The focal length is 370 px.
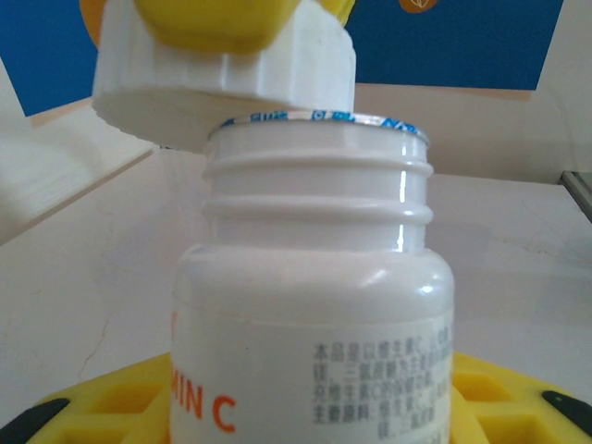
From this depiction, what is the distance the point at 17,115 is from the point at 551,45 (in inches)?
28.84

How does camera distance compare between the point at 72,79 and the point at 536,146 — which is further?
the point at 536,146

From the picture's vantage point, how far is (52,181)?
1.705 feet

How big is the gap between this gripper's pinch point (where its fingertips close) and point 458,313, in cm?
28.6

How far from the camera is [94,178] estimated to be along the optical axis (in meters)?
0.59

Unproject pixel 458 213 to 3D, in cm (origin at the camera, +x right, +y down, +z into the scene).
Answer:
(21.6, -1.1, 48.4)

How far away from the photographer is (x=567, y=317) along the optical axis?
0.32 metres

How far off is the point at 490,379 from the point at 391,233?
0.04 m

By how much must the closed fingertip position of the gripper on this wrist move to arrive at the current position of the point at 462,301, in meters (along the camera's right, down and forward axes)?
(0.157, 0.042, 0.254)

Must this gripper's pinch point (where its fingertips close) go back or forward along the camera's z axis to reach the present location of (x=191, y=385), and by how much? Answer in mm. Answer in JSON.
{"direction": "back", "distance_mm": 43}

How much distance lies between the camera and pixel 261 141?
53 millimetres

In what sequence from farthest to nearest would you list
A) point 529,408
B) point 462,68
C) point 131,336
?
point 462,68 → point 131,336 → point 529,408

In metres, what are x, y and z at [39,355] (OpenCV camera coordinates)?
(-0.217, 0.113, 0.304)

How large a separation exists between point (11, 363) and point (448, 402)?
36.6 cm

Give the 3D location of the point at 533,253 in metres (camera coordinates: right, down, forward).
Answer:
(0.266, 0.036, 0.405)

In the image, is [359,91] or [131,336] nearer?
[131,336]

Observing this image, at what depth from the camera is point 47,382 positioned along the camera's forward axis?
0.28 metres

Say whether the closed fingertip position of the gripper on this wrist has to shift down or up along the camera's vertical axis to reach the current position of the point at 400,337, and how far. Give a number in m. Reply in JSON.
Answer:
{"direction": "up", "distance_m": 0.020}

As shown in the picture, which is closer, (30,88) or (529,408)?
(529,408)

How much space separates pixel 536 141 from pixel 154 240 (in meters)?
0.59

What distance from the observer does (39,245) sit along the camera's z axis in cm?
44.1

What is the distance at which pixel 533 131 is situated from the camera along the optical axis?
57.3 centimetres

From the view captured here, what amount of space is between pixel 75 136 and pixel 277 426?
0.62 meters

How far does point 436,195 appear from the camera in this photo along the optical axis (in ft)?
1.74

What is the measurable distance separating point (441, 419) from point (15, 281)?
1.522 feet

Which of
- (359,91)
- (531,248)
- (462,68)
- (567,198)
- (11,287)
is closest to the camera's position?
(11,287)

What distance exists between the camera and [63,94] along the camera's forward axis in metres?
0.52
